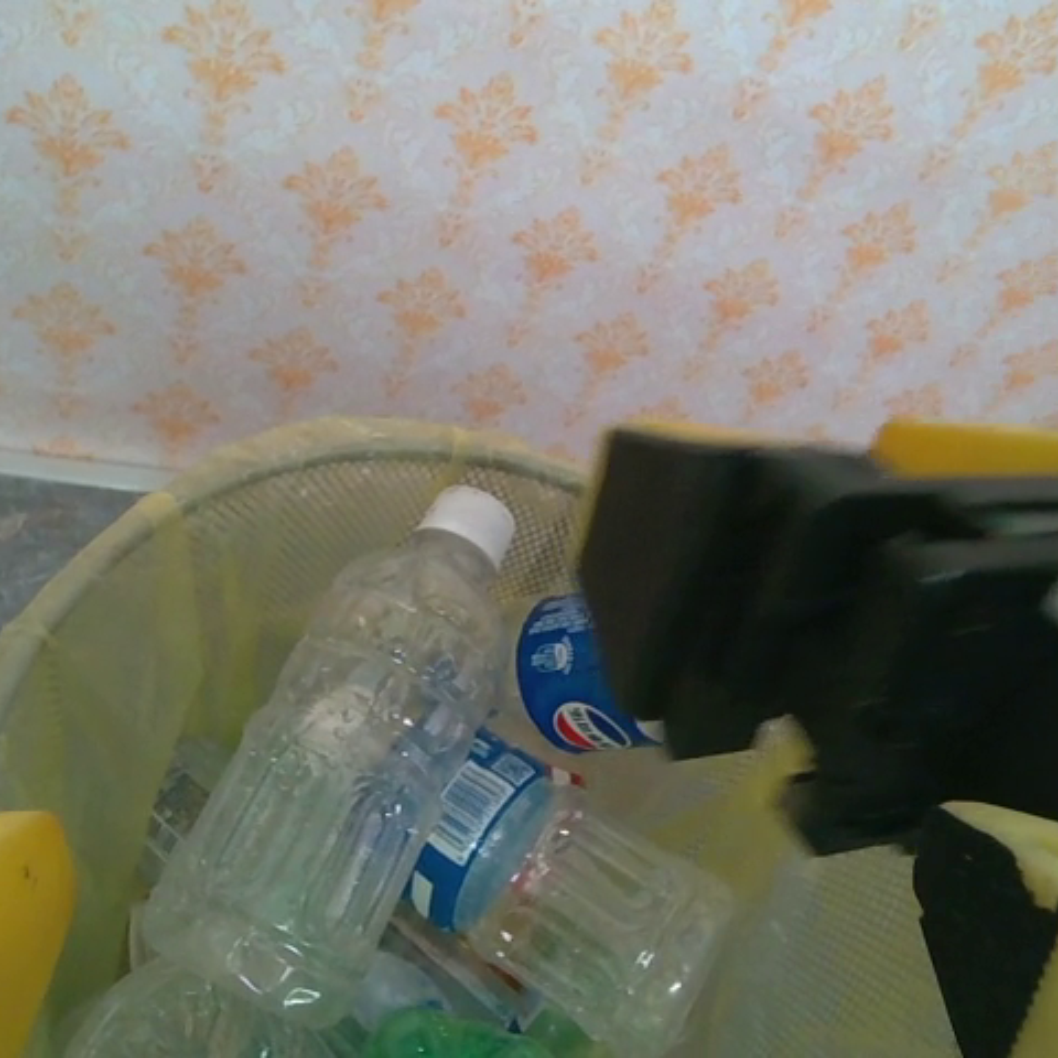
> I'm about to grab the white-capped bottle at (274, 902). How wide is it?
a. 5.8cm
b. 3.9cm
a
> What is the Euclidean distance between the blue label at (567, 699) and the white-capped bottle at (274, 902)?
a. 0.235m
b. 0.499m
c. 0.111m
c
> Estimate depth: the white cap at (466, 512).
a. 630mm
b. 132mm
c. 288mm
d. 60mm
c
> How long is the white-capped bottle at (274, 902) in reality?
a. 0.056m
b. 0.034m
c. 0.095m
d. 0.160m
d
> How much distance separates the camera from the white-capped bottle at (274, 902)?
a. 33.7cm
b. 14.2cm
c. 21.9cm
c
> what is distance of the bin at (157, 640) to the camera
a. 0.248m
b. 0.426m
a
